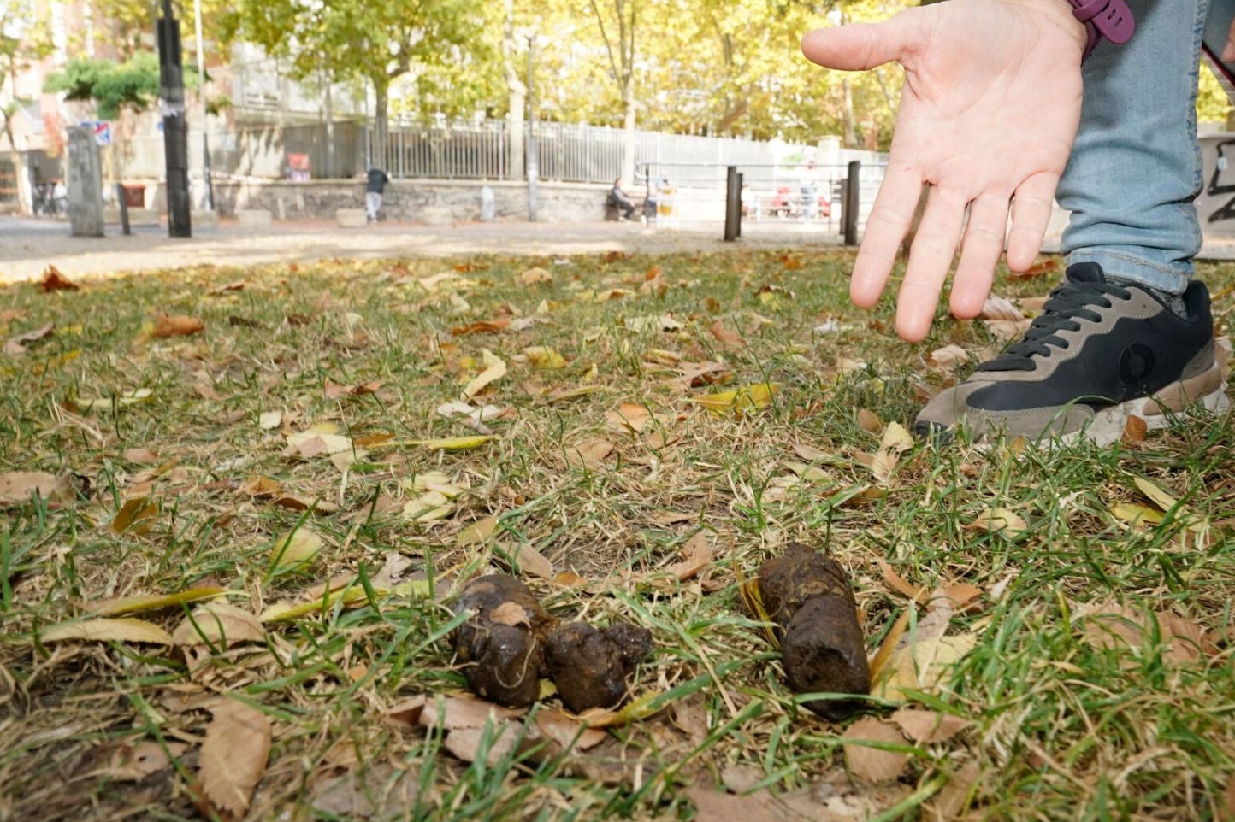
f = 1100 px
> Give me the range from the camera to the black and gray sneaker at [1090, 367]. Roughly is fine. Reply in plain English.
As far as I can tell, the black and gray sneaker at [1090, 367] is 75 centimeters from the camera.
